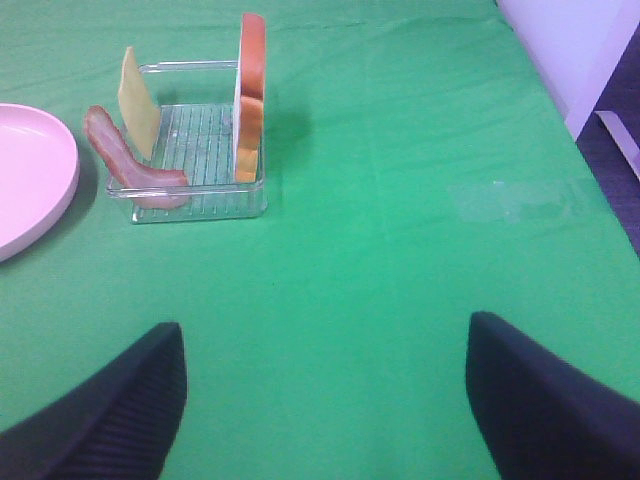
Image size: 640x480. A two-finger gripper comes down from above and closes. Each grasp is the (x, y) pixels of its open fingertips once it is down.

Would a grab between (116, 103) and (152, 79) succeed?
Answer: No

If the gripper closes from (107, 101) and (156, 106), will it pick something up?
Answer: Yes

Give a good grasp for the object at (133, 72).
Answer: [[108, 97], [157, 95]]

